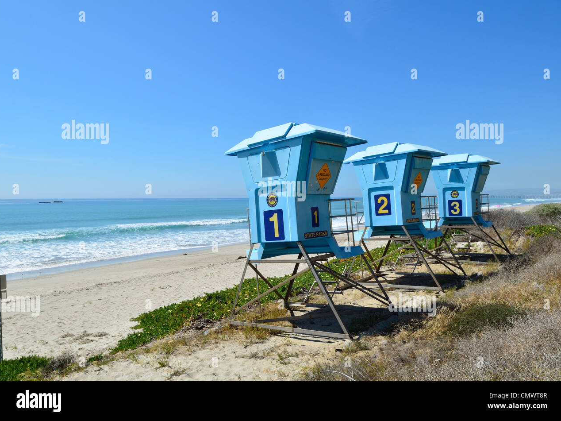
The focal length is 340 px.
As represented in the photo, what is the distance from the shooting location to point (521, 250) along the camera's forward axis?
51.6ft

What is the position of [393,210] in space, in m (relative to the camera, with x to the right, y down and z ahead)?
(3.36, -0.01, 10.12)

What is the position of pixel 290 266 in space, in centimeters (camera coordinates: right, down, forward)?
(53, 286, 1744)

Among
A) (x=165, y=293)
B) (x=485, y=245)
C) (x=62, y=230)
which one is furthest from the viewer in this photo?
(x=62, y=230)

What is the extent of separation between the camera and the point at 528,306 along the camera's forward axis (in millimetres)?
6482

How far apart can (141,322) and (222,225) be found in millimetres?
44799

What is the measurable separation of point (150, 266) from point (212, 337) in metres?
15.0

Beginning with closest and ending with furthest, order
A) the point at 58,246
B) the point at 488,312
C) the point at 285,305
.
the point at 488,312
the point at 285,305
the point at 58,246

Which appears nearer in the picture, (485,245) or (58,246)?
(485,245)

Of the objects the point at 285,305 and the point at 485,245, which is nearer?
the point at 285,305

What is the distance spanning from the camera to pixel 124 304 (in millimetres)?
11865

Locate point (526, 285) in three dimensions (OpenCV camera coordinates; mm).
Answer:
(5661, 1718, 7783)

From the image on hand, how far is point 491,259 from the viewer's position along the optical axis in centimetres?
1418

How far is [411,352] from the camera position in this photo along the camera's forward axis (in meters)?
5.21

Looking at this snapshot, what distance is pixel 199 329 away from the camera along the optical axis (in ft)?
26.3

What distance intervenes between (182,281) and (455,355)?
12781 millimetres

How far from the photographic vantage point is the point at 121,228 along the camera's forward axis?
47086mm

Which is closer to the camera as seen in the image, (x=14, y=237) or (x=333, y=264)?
(x=333, y=264)

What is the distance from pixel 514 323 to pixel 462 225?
921 centimetres

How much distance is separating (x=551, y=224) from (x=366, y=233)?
710 inches

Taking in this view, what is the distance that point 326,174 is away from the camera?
717 centimetres

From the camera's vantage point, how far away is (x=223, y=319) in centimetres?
847
